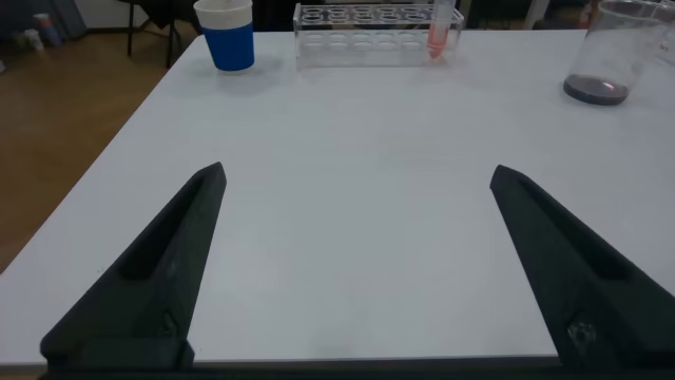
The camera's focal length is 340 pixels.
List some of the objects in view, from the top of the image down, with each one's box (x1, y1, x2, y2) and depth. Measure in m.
blue and white cup: [194, 0, 254, 72]; 0.444 m
clear beaker with dark liquid: [563, 0, 675, 106]; 0.385 m

